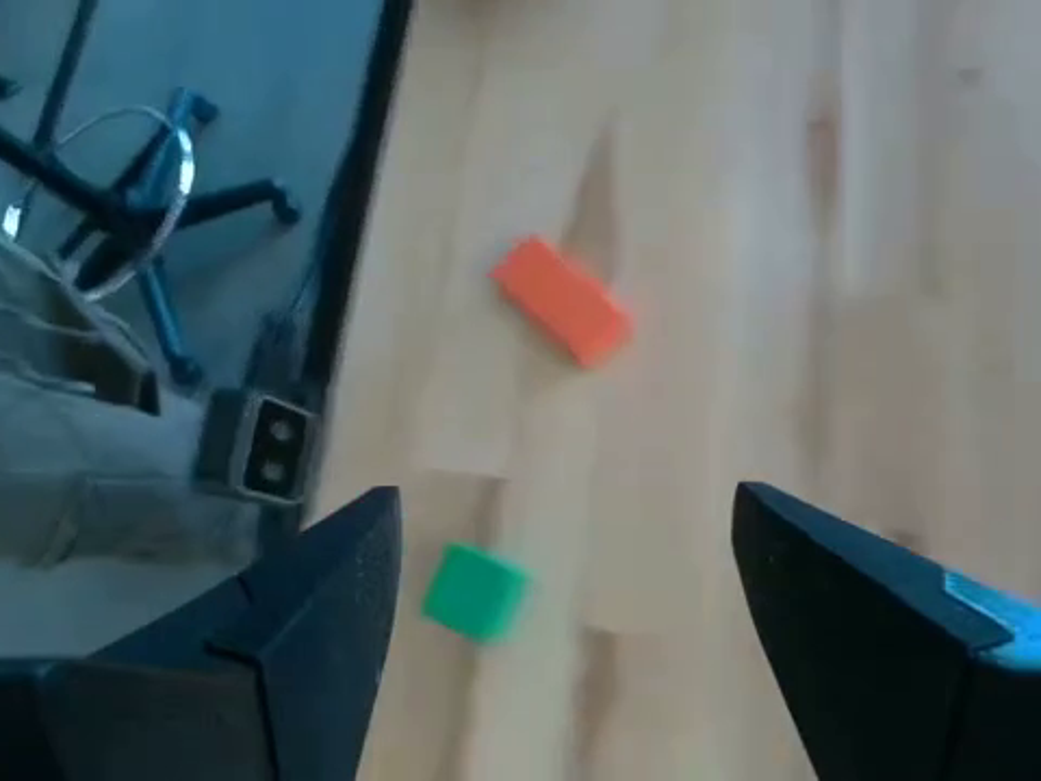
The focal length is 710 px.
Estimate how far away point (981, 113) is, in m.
0.295
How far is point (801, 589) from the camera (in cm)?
8.5
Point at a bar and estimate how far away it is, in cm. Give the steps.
Location: (562, 302)
Edge pixels: (509, 252), (618, 348)
Apparent size = sqrt((618 - 509)^2 + (348 - 252)^2) = 145 px
Physical size: about 6.7 cm
Depth = focal length * physical size / apparent size = 710 * 6.7 / 145 = 32.8 cm
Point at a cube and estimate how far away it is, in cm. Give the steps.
Location: (476, 591)
Edge pixels: (455, 633), (495, 553)
Apparent size = sqrt((495 - 455)^2 + (633 - 553)^2) = 89 px
Physical size: about 3.4 cm
Depth = focal length * physical size / apparent size = 710 * 3.4 / 89 = 27.1 cm
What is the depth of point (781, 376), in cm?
29.0
